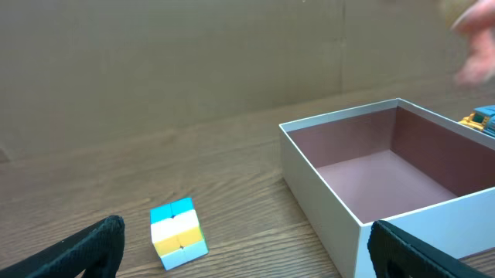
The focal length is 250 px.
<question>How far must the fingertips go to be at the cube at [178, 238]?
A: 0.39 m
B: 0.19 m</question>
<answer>B</answer>
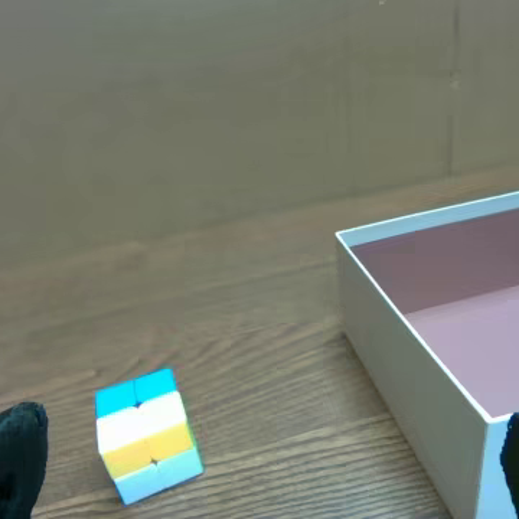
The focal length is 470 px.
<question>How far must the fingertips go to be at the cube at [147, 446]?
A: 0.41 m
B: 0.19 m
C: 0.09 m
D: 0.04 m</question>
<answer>B</answer>
